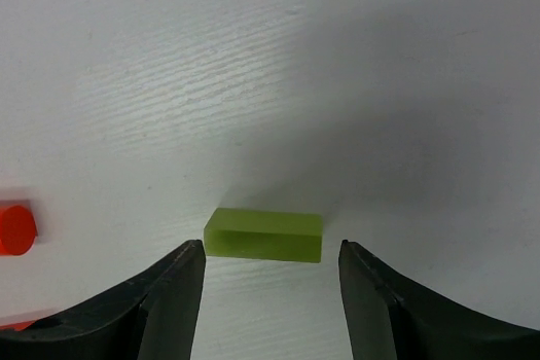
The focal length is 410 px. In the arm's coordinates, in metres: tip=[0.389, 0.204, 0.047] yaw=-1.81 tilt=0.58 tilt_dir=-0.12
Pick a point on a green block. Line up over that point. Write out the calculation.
Green block: at (245, 234)
Spot straight below the gripper: (275, 227)
Gap right in the picture ≈ -0.013 m
Gap up in the picture ≈ -0.002 m
Picture right, in the arm's axes = (cos(yaw), sin(yaw)) = (cos(-1.81), sin(-1.81)) = (-0.237, -0.972)
Picture up, in the arm's axes = (-sin(yaw), cos(yaw)) = (0.972, -0.237)
Move = gap right * picture right + gap up * picture up = -0.013 * (-0.237, -0.972) + (-0.002) * (0.972, -0.237) = (0.001, 0.013) m
New position = tip + move = (0.389, 0.204) + (0.001, 0.013) = (0.390, 0.217) m
Length of the move = sqrt(0.001^2 + 0.013^2) = 0.013 m
Lined up before the move (within 0.02 m)? 0.013 < 0.02, so yes
